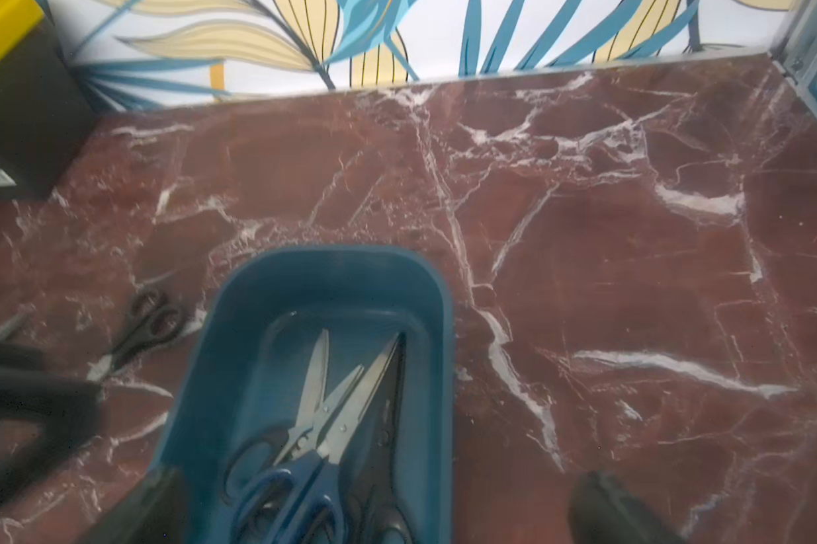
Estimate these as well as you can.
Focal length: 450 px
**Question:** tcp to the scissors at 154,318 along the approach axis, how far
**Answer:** It's 10 inches.

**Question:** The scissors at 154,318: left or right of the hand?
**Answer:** Left.

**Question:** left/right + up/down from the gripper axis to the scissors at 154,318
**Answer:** The gripper should go 8 inches to the left and 6 inches down.

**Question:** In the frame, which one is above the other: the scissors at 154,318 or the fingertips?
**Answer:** The scissors at 154,318 appears above the fingertips in the frame.

